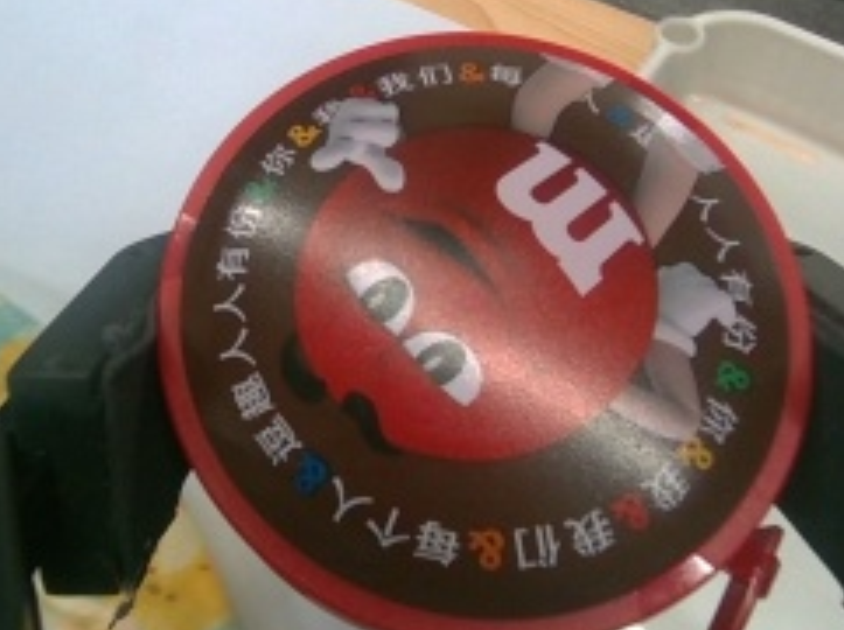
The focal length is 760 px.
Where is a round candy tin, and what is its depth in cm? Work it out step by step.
Pixel: (485, 313)
Edge pixels: (162, 341), (807, 341)
Span in pixels = 807 − 162 = 645 px
True span ≈ 6.5 cm
Distance from the camera = focal length × true span / span in pixels = 760 × 6.5 / 645 = 7.7 cm
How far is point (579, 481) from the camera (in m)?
0.071
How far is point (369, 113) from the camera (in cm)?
8.8
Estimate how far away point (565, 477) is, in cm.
7.2
